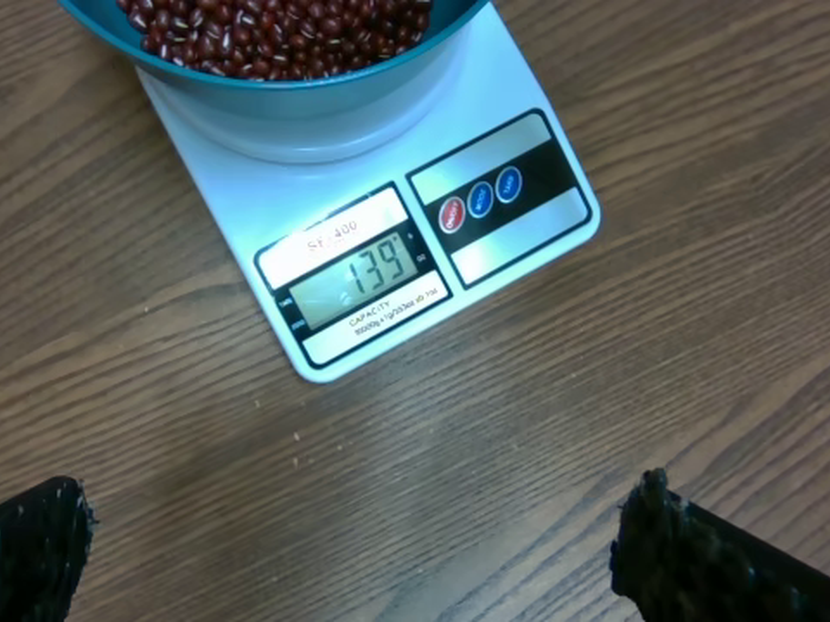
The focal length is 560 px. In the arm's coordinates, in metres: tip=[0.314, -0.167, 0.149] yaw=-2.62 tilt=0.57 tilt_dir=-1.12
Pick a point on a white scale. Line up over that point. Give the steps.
White scale: at (389, 208)
Going straight down, the gripper lands at: (342, 429)
Offset right in the picture: about 0.018 m
Offset up in the picture: about 0.093 m
Picture right, in the arm's axes = (cos(yaw), sin(yaw)) = (cos(-2.62), sin(-2.62)) = (-0.867, -0.498)
Picture up, in the arm's axes = (-sin(yaw), cos(yaw)) = (0.498, -0.867)
Move = offset right * picture right + offset up * picture up = 0.018 * (-0.867, -0.498) + 0.093 * (0.498, -0.867) = (0.031, -0.090) m
New position = tip + move = (0.314, -0.167) + (0.031, -0.090) = (0.345, -0.257) m
Distance to move = sqrt(0.031^2 + (-0.090)^2) = 0.095 m
Lined up to begin with (within 0.02 m)? 0.095 >= 0.02, so no
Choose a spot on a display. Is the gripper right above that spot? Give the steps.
Display: at (374, 268)
Going straight down, the gripper lands at: (342, 429)
Offset right in the picture: about 0.012 m
Offset up in the picture: about 0.068 m
Picture right, in the arm's axes = (cos(yaw), sin(yaw)) = (cos(-2.62), sin(-2.62)) = (-0.867, -0.498)
Picture up, in the arm's axes = (-sin(yaw), cos(yaw)) = (0.498, -0.867)
Move = offset right * picture right + offset up * picture up = 0.012 * (-0.867, -0.498) + 0.068 * (0.498, -0.867) = (0.023, -0.065) m
New position = tip + move = (0.314, -0.167) + (0.023, -0.065) = (0.337, -0.232) m
Distance to move = sqrt(0.023^2 + (-0.065)^2) = 0.069 m
Lined up (within 0.02 m)? 0.069 >= 0.02, so no
